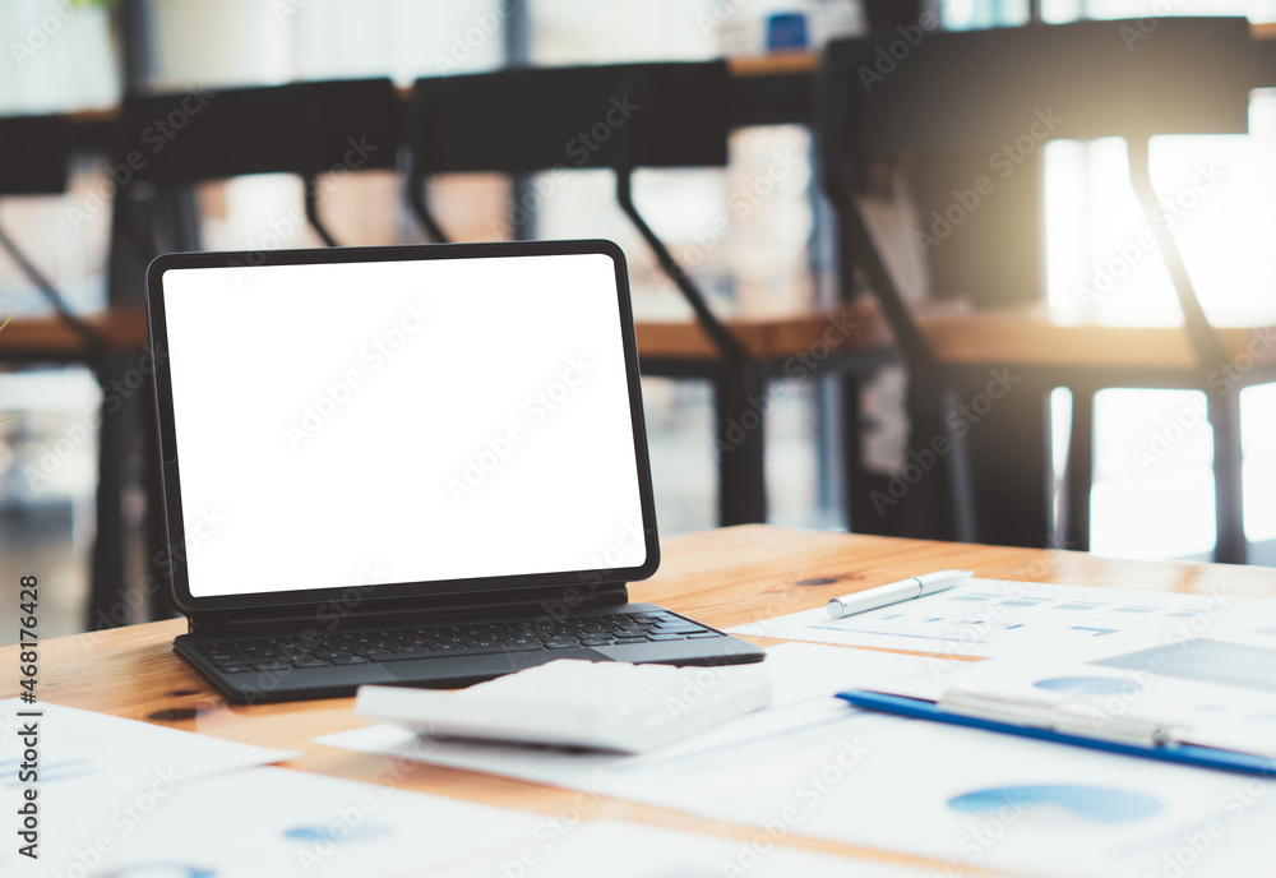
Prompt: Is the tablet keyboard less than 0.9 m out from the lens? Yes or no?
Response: no

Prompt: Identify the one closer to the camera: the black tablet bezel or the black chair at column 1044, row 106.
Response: the black tablet bezel

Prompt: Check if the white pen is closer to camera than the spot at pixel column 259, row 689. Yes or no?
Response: no

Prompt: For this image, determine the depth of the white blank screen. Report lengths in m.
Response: 1.25 m

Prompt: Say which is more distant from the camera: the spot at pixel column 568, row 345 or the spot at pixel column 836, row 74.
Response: the spot at pixel column 836, row 74

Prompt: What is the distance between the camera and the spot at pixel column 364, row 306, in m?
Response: 1.26 m

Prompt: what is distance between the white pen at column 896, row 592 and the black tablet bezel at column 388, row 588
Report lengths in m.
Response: 0.30 m

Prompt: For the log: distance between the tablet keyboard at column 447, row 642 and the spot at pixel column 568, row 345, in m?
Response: 0.21 m

